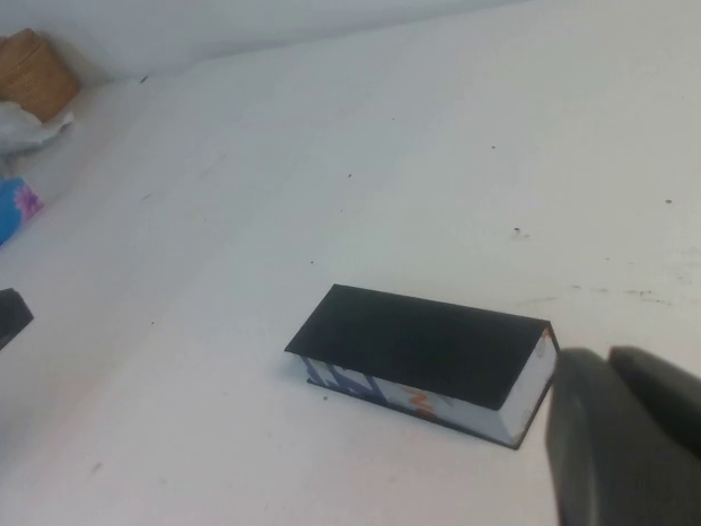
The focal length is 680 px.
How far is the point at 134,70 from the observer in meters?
1.282

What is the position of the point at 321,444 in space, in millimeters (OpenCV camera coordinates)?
(-19, 118, 441)

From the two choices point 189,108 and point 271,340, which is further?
point 189,108

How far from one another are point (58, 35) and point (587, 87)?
1.070m

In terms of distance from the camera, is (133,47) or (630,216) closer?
(630,216)

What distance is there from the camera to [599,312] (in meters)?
0.430

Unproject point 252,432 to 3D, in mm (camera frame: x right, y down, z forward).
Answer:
(-69, 119, 474)

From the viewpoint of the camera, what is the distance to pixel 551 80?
668 millimetres

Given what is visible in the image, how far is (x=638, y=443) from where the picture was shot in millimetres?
87

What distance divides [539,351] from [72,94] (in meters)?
1.268

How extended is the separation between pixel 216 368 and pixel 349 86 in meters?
0.452

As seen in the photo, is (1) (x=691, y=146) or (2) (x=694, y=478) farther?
(1) (x=691, y=146)

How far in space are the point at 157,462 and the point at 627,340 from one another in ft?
1.079

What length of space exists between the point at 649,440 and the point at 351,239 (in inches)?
20.23

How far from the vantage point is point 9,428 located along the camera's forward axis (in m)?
0.598

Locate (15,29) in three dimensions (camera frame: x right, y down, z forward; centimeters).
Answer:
(-66.3, -46.2, 134.7)

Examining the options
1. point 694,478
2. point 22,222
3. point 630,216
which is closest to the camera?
point 694,478

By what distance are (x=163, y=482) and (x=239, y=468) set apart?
62 millimetres

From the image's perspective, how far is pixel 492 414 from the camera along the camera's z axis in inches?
14.67

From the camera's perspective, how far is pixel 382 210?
2.019 feet

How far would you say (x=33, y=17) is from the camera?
130.4cm

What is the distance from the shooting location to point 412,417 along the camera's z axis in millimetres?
429

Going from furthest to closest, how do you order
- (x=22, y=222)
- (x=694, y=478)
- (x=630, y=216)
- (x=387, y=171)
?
(x=22, y=222) → (x=387, y=171) → (x=630, y=216) → (x=694, y=478)
